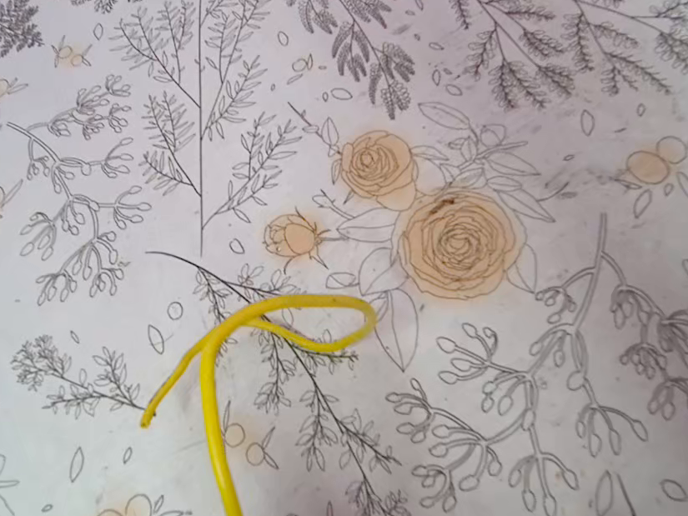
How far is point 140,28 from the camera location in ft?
0.833

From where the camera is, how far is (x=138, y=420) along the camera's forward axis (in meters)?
0.175

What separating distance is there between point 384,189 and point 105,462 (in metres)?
0.127

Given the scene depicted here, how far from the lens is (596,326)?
173 mm

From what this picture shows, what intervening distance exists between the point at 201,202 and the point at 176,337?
51 millimetres

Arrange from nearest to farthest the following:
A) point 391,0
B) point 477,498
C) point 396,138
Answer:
1. point 477,498
2. point 396,138
3. point 391,0

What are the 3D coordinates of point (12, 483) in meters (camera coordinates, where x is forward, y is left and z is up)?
(0.170, 0.109, -0.069)

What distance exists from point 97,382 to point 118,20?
16.1 cm

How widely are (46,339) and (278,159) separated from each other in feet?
0.344

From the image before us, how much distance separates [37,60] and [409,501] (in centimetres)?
23.9

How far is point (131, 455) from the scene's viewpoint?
0.557ft

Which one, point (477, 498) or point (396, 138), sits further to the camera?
point (396, 138)

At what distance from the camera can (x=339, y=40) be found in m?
0.235

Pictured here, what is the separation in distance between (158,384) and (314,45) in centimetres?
14.1

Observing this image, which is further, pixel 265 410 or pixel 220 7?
pixel 220 7

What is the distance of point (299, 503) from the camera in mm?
159

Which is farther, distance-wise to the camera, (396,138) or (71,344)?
(396,138)

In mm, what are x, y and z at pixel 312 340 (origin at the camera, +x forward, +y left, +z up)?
(181, 11, -26)

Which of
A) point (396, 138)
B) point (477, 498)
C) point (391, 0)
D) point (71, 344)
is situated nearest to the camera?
point (477, 498)

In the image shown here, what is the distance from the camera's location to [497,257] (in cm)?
18.6

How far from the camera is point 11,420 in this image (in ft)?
0.589

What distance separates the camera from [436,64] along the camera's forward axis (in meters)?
0.224

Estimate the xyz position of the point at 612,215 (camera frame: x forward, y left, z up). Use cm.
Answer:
(18.8, -8.4, 1.2)
